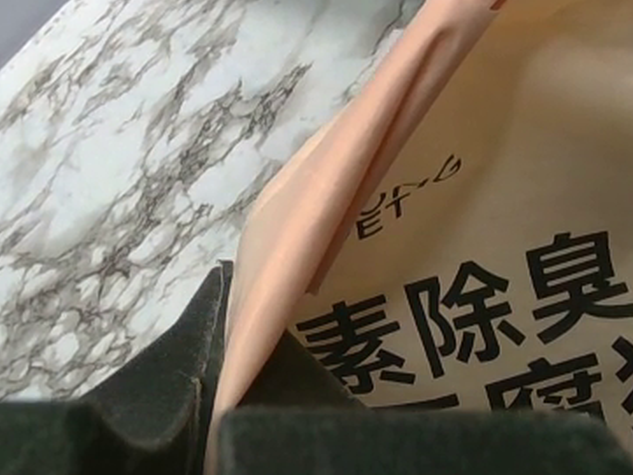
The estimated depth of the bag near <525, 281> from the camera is 6.0 inches.
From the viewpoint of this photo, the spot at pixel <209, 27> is 21.7 inches away.
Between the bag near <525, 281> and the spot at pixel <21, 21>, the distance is 26.2 inches.
